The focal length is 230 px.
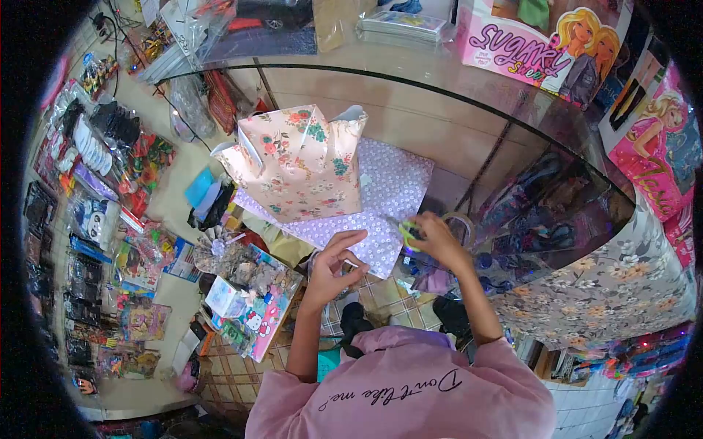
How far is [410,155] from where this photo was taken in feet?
1.914

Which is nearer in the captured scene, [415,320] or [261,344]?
[261,344]

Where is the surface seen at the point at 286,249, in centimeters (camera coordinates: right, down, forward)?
(-38.9, 15.5, 103.8)

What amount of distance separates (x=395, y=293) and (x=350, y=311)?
32.1 cm

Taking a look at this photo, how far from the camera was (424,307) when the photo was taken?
137.7 cm

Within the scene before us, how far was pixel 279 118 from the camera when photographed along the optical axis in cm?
28.8

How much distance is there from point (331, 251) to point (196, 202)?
3.879 feet

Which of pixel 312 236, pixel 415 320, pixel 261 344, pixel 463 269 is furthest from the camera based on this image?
pixel 415 320

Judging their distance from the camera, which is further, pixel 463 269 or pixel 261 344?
pixel 261 344

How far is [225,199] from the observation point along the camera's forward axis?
3.501 ft

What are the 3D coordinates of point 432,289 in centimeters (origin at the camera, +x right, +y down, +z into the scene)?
(25.6, 28.1, 81.8)

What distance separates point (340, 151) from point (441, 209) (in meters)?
0.524

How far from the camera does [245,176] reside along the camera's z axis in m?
0.343

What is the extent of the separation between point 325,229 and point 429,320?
1.166 meters

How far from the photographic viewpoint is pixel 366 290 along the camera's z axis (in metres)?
1.422

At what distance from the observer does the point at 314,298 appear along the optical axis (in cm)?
33.0

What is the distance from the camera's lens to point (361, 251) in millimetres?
510

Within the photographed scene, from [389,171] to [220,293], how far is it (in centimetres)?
89.3

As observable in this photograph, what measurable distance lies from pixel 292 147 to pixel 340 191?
132mm

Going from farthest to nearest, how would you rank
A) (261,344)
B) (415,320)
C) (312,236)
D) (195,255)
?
(415,320)
(261,344)
(195,255)
(312,236)

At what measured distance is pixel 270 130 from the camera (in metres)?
0.303

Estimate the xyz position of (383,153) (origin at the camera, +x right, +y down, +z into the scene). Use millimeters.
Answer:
(46, -173, 590)

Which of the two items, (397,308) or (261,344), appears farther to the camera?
(397,308)
